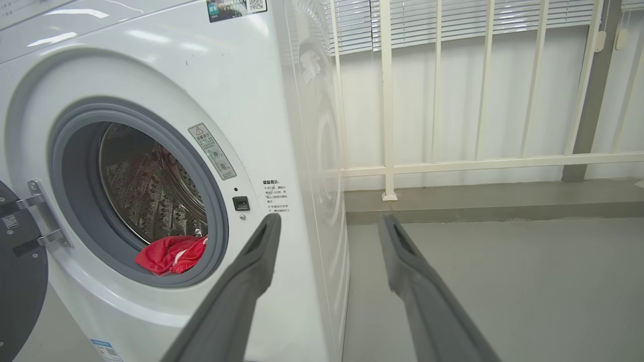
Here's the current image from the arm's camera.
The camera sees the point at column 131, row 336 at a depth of 50.6 cm.
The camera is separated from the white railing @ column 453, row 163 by 111.3 cm.
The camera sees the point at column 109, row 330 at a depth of 51.5 cm.
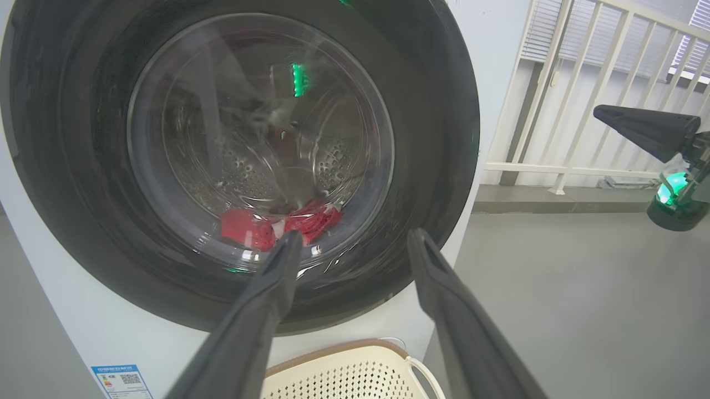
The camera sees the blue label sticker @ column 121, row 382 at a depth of 41.6 cm.
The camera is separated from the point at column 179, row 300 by 33.8 cm.
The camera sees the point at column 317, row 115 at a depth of 35.0 cm.
